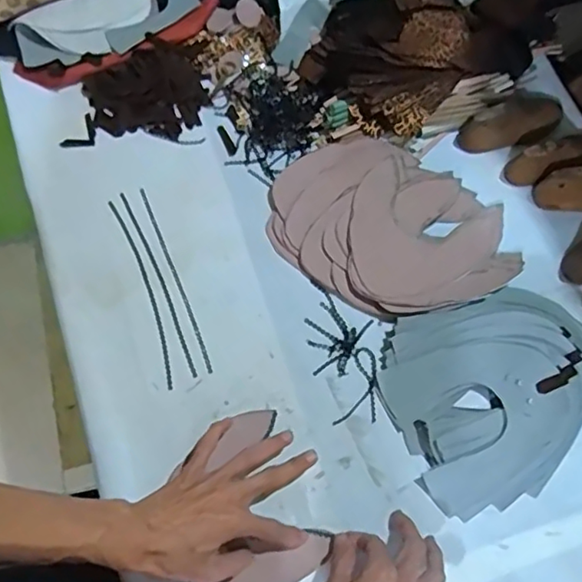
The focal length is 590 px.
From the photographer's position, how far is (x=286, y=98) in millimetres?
738

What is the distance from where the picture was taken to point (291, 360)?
2.093 feet

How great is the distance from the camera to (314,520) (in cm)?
58.2

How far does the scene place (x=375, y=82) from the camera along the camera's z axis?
69.4cm

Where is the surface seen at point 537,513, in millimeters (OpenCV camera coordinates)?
(247, 223, 589)

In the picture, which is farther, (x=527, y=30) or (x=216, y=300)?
(x=527, y=30)

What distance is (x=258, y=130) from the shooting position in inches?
28.89

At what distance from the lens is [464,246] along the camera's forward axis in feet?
2.224

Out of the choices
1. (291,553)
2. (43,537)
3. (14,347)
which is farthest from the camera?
(14,347)

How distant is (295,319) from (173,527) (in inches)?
10.24

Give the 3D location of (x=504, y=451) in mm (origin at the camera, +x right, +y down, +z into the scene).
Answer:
(209, 157, 573)

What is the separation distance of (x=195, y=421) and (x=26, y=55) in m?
0.514

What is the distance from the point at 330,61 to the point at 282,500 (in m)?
0.502

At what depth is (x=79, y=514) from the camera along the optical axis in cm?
42.9

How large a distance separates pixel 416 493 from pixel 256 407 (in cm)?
18.5

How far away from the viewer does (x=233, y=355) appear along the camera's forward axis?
0.639 m

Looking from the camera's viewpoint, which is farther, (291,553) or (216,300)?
(216,300)

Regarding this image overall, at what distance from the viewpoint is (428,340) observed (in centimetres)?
61.7

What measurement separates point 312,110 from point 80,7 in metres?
0.328

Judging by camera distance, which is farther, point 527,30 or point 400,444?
point 527,30

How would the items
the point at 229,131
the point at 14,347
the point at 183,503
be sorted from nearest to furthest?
the point at 183,503 < the point at 229,131 < the point at 14,347

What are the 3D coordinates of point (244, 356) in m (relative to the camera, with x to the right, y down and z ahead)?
(-0.051, 0.071, 0.639)

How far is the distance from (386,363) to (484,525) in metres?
0.185
